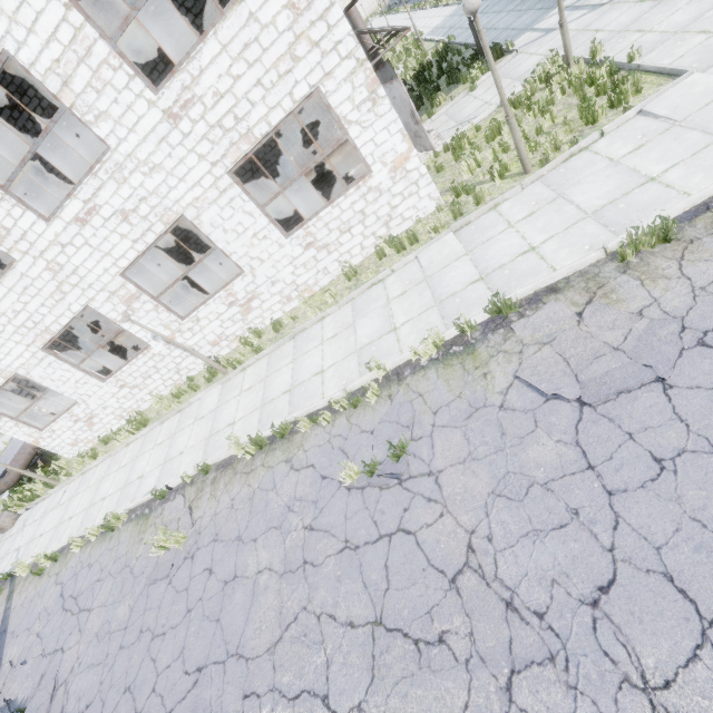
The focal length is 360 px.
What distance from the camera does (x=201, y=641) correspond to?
5887 mm

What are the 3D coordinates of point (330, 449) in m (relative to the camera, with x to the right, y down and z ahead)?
(-0.49, 1.75, 6.69)

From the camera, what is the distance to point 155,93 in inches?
296

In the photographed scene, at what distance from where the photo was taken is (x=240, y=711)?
481 centimetres

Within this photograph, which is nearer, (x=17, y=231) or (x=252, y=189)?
(x=17, y=231)

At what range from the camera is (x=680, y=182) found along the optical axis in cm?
554

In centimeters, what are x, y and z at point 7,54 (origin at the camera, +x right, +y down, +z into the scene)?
(-680, -589, 695)

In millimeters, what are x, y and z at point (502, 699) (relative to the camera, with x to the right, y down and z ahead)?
(1389, 3249, 3381)

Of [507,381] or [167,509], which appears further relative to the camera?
[167,509]

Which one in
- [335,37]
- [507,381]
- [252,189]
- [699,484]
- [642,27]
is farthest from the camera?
[252,189]

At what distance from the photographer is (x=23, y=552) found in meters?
13.0

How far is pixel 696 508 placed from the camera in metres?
3.35

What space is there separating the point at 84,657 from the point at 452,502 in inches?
340

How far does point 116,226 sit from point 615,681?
12168mm

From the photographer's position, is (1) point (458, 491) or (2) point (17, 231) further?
(2) point (17, 231)

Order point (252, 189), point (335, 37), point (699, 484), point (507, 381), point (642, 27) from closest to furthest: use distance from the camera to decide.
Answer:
point (699, 484)
point (507, 381)
point (335, 37)
point (642, 27)
point (252, 189)

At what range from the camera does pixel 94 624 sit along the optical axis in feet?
25.9

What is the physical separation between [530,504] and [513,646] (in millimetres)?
1408

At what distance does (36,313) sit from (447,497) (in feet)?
42.4

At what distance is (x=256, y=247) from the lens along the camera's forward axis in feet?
32.7

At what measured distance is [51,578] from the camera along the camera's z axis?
10406mm

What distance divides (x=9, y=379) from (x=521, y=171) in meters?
17.4

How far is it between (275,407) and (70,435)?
11.9 metres
